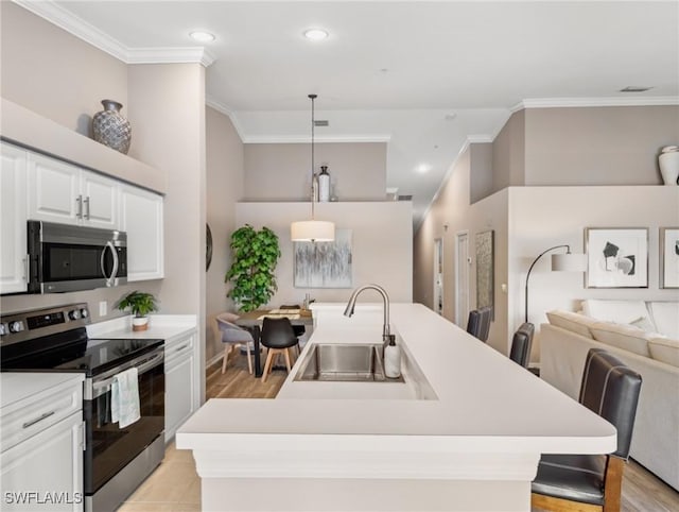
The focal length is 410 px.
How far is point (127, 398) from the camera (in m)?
2.312
